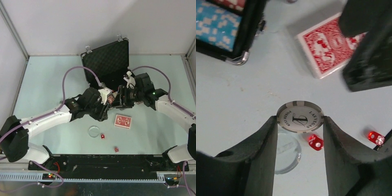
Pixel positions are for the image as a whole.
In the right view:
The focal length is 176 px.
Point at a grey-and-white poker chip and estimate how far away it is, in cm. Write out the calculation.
Location: (299, 116)
Edges: (276, 116), (323, 116)
Span in the image = 323 - 276 = 47 px
Physical span ≈ 3.8 cm
Depth = focal length · physical span / span in the image = 176 · 3.8 / 47 = 14.2 cm
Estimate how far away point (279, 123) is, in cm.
12.2
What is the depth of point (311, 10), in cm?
23.7
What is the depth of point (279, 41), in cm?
23.3
